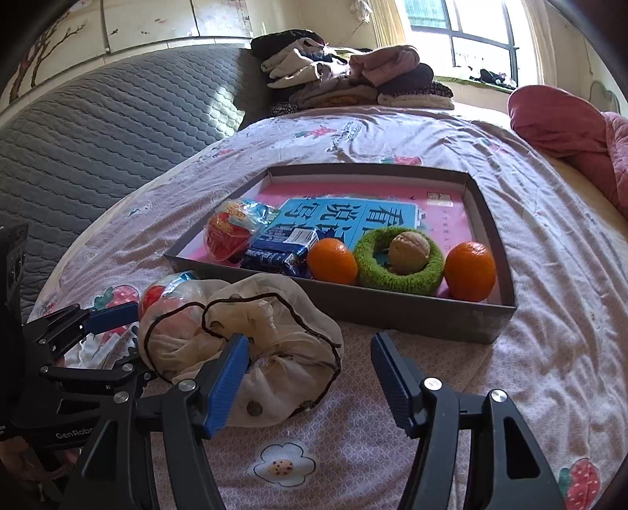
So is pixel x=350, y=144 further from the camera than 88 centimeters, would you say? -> nope
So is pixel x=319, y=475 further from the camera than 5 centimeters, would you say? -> yep
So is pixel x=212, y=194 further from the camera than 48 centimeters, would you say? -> nope
